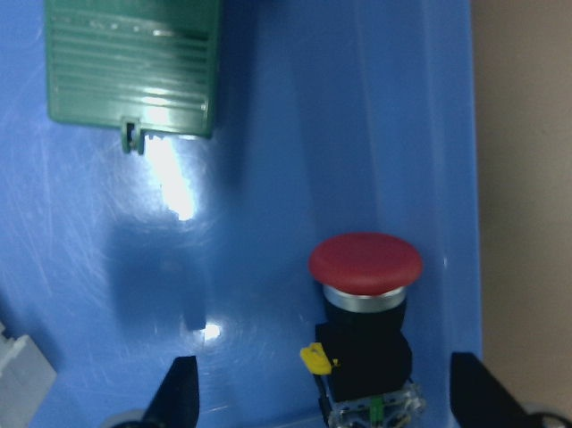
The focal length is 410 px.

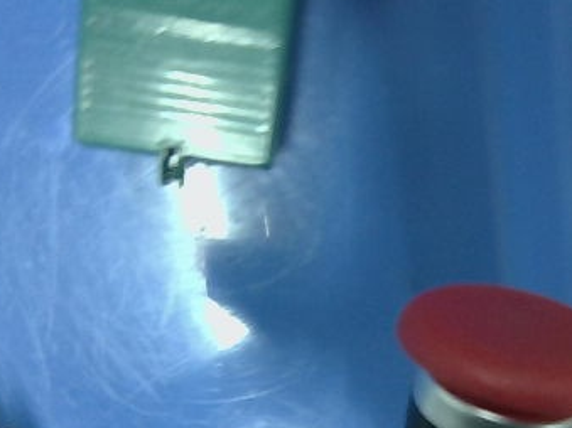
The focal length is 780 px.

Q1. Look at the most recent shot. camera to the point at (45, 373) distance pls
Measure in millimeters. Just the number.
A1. 216

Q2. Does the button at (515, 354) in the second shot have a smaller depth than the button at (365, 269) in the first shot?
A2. Yep

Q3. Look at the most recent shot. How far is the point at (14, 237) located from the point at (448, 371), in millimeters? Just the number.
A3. 136

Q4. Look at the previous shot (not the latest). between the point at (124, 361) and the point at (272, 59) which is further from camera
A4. point at (124, 361)

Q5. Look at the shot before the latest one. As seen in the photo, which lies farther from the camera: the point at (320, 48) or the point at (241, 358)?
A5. point at (241, 358)

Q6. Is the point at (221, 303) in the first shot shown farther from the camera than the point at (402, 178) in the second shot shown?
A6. Nope

